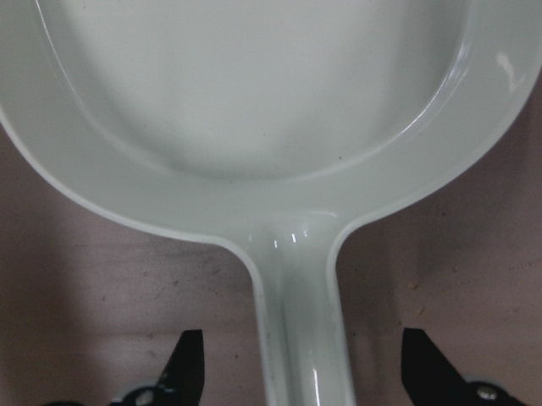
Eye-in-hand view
[request] how about pixel <47, 350>, is it farther than 10 cm from the camera
[reply] Yes
[request] Distance from camera to pixel <331, 179>: does it exceed 50 cm?
[reply] No
[request] Less than 43 cm from the camera: is that where pixel <205, 296> is?
[reply] Yes
[request] Identify whichever of pixel <88, 139> and pixel <268, 333> lies farther from the camera.
[reply] pixel <88, 139>
[request] Let me know the depth of pixel <190, 301>. In centimetres, please. Number only.
[reply] 21.0
[request] Does pixel <495, 291> lie beyond 40 cm of the camera?
[reply] No
